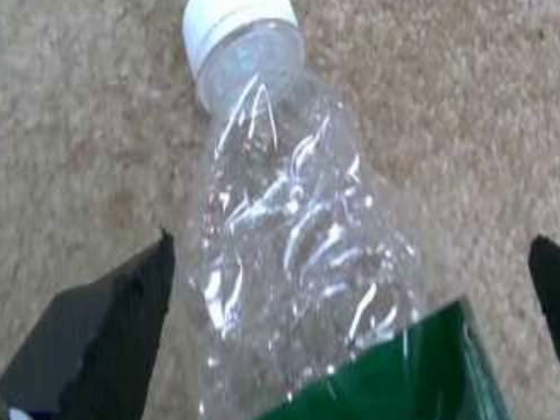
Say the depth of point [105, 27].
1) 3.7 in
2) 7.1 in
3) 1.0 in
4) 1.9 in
2)
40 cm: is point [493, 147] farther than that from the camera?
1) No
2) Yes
1)
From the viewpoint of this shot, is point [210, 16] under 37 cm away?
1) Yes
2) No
1)
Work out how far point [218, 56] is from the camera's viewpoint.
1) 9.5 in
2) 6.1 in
2)
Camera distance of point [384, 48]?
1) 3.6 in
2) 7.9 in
2)
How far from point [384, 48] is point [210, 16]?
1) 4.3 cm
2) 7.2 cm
2)
